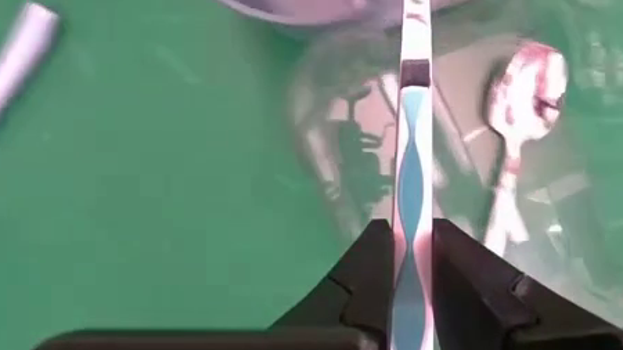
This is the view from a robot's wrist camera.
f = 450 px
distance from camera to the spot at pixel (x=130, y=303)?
~286 millimetres
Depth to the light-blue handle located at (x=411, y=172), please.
~99 millimetres
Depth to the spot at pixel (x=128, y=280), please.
~285 millimetres
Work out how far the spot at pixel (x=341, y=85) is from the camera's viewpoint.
~268 millimetres
